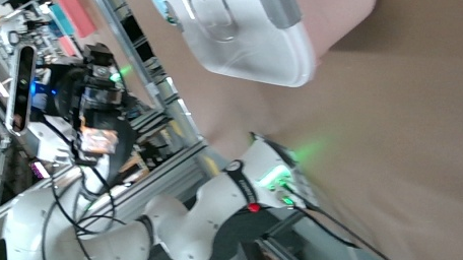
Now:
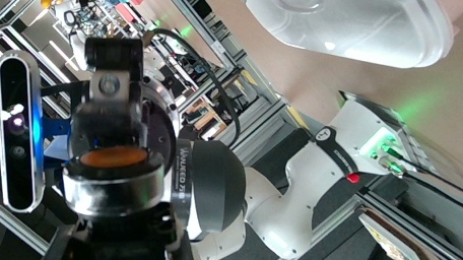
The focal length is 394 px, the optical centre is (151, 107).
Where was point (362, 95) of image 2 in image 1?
[268, 136]
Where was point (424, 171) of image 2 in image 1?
[311, 207]
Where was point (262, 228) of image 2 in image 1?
[171, 241]
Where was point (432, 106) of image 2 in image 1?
[316, 145]
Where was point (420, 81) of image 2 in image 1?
[309, 123]
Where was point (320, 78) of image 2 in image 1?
[236, 120]
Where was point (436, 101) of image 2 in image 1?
[319, 140]
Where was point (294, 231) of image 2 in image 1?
[199, 245]
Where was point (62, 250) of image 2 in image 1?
on the gripper
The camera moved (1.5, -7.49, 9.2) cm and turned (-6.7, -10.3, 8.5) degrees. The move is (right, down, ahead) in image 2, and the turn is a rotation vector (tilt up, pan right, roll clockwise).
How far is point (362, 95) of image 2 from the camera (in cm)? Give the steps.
In image 1: (268, 136)
Lens distortion: small
Without the rotation = (268, 136) rotated by (6.7, 10.3, -8.5) degrees = (350, 66)
Disparity in y = 66 - 95 = -29 px
Pixels from centre = 66 - 107 = -41 px
Depth = (focal length * move down - pixels from centre * move ahead) / disparity = (394 * (-7.49) - (-41) * 9.2) / (-29) = (-2951.06 - (-377.2)) / (-29) = -2573.86 / (-29) = 88.8 cm
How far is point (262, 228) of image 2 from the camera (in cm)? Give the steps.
In image 1: (171, 241)
Lens distortion: small
Without the rotation = (171, 241) rotated by (6.7, 10.3, -8.5) degrees = (258, 185)
Disparity in y = 185 - 228 = -43 px
Pixels from centre = 185 - 107 = 78 px
Depth = (focal length * move down - pixels from centre * move ahead) / disparity = (394 * (-7.49) - 78 * 9.2) / (-43) = (-2951.06 - 717.6) / (-43) = -3668.66 / (-43) = 85.3 cm
